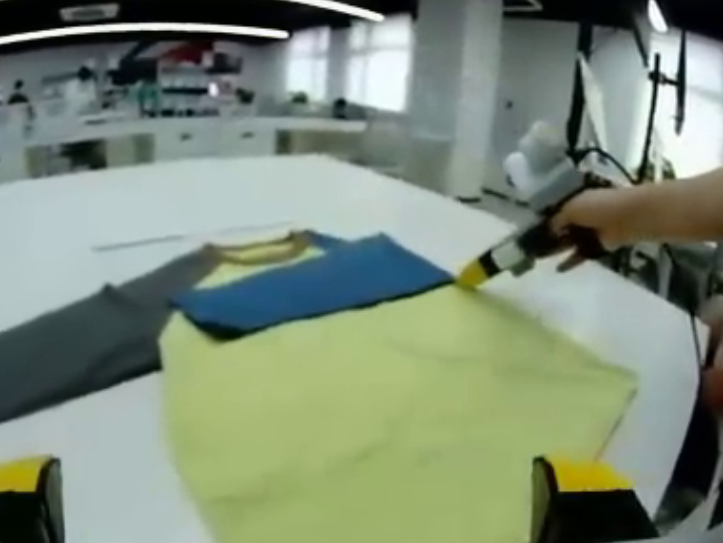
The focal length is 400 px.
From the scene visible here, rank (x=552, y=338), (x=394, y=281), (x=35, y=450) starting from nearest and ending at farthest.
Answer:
(x=35, y=450) < (x=552, y=338) < (x=394, y=281)

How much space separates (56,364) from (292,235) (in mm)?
339

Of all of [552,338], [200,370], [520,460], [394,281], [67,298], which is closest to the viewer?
[520,460]

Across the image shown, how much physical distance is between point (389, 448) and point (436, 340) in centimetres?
13.7

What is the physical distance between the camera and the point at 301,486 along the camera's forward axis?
0.191 m

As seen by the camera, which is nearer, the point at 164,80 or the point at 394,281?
the point at 394,281

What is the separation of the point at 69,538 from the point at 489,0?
5.305 meters

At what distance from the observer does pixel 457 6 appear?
3.786 m

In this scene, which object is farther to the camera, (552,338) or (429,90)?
(429,90)

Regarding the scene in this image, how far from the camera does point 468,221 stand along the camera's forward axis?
73.8 cm

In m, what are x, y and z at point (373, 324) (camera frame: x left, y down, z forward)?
(-0.011, 0.047, 0.356)

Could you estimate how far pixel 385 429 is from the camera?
24.1cm

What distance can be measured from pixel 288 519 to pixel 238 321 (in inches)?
7.24

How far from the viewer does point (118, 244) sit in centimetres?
44.5

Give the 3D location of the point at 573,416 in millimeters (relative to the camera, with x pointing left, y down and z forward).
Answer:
(-170, 108, 271)

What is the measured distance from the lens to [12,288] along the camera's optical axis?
1.012 ft

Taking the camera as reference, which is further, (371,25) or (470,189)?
(371,25)

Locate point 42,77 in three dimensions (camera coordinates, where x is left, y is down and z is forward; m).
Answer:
(4.534, -3.031, 4.083)

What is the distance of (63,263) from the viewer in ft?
1.236

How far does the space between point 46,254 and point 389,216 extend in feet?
1.764

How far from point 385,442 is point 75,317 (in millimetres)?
279

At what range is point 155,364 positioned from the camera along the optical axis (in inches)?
10.05

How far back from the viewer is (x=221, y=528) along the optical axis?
0.516ft
